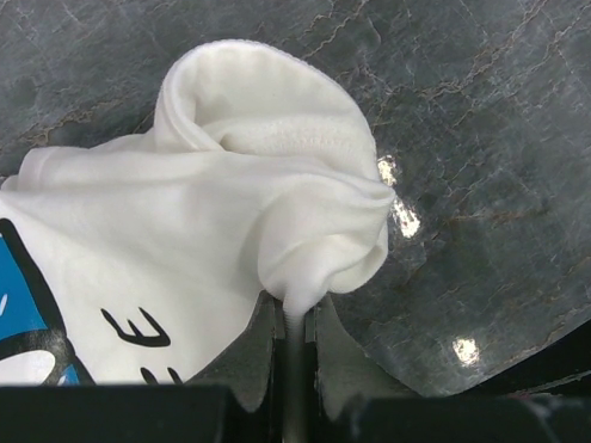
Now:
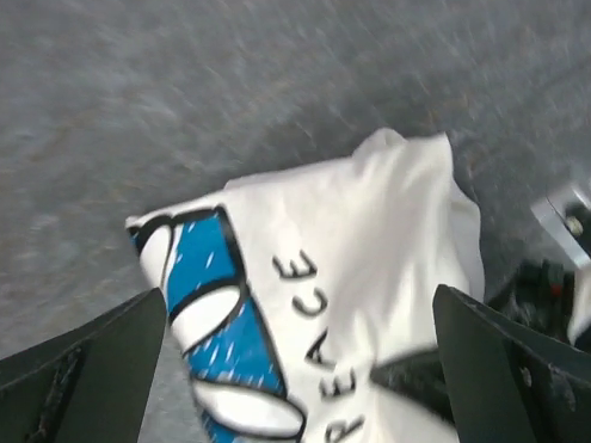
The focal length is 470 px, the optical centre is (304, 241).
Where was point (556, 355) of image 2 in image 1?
on the gripper
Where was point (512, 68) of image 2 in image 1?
out of view
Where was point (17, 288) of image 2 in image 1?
out of view
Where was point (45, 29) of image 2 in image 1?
out of view
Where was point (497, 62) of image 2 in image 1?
out of view
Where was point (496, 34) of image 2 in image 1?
out of view
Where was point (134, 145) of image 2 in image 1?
out of view
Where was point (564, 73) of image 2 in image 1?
out of view
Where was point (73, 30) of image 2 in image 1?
out of view
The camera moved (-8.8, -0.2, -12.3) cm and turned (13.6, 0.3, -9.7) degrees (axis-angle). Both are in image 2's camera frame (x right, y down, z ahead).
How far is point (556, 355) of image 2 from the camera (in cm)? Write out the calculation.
In image 1: it moves with the camera, so can't triangulate
Estimated depth ~ 9.0 cm
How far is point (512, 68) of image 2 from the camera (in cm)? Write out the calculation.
In image 1: out of view, so can't triangulate
Estimated depth ~ 36.5 cm
